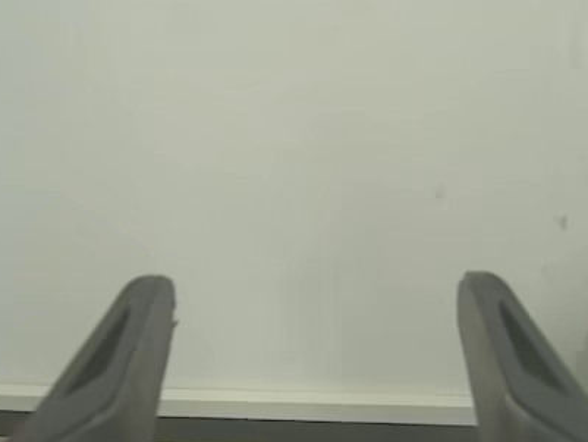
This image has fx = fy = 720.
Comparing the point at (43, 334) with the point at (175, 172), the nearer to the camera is the point at (175, 172).
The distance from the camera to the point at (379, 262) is 58.7 centimetres.
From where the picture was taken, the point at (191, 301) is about 64.0 centimetres away.
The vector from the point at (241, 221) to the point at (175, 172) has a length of 6.5 centimetres.
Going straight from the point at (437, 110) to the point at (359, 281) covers 15.9 centimetres.
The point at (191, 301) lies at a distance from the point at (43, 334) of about 15.9 centimetres.
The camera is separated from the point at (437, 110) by 52.3 centimetres.
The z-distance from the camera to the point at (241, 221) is 59.4 centimetres.
